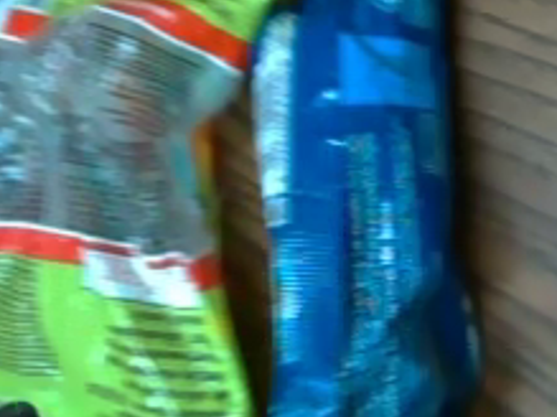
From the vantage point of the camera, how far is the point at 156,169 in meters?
0.22

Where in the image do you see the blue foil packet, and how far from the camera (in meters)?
[362,329], 0.170 meters

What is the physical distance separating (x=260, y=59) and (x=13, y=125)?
0.296ft

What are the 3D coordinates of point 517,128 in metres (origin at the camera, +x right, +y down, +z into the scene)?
(0.057, -0.019, 0.191)

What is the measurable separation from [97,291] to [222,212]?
41 mm

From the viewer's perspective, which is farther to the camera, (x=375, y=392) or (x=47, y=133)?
(x=47, y=133)

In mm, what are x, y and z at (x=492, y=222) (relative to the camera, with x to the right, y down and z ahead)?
(52, 4, 196)

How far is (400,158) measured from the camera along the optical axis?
6.96 inches

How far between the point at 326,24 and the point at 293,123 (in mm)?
25

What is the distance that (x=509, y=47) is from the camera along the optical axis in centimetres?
19.2

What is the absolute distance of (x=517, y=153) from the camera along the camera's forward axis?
0.628ft

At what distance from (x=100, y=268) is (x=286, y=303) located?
0.268ft

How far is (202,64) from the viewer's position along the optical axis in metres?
0.21

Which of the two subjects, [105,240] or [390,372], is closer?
[390,372]

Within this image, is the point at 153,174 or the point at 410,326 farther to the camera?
the point at 153,174

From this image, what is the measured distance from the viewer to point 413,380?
0.17m

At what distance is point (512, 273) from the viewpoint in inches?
7.57

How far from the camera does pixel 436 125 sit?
185 millimetres
